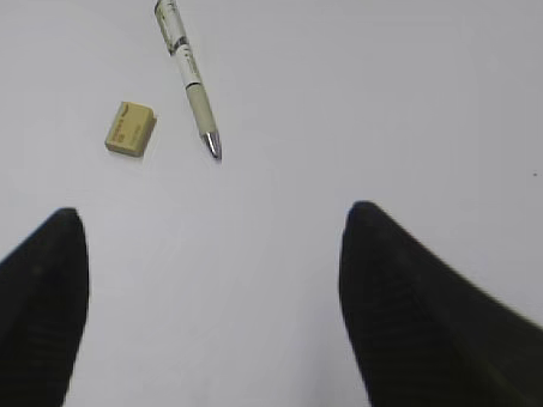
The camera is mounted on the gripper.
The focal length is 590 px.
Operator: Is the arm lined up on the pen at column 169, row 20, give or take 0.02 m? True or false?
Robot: False
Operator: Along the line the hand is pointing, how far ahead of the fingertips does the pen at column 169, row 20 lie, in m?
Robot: Approx. 0.311 m
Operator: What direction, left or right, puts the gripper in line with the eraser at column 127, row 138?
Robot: Left
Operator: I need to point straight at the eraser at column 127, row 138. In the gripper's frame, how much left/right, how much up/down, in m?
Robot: Left 0.051 m, down 0.085 m
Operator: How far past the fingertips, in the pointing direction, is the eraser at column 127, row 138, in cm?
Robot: Approx. 23.4 cm
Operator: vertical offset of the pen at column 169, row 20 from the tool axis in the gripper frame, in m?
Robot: Down 0.030 m
